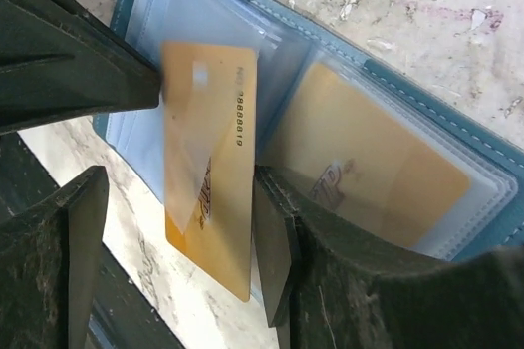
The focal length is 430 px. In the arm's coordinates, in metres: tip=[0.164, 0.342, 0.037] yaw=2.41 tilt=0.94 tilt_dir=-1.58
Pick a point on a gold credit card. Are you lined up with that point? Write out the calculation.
Gold credit card: pixel (212, 168)
Where the gripper would land if it went straight down: (199, 166)
Error right in the picture ~ 0.007 m
Error up in the picture ~ 0.001 m
Picture right, in the arm's axes = (cos(yaw), sin(yaw)) = (cos(2.41), sin(2.41)) = (-0.744, 0.668)
Picture up, in the arm's axes = (-sin(yaw), cos(yaw)) = (-0.668, -0.744)
Move = error right * picture right + error up * picture up = 0.007 * (-0.744, 0.668) + 0.001 * (-0.668, -0.744) = (-0.006, 0.004) m
Goal = tip + move = (0.164, 0.342) + (-0.006, 0.004) = (0.158, 0.346) m
Distance to move = sqrt((-0.006)**2 + 0.004**2) = 0.007 m
Lined up (within 0.02 m)? 0.007 < 0.02, so yes
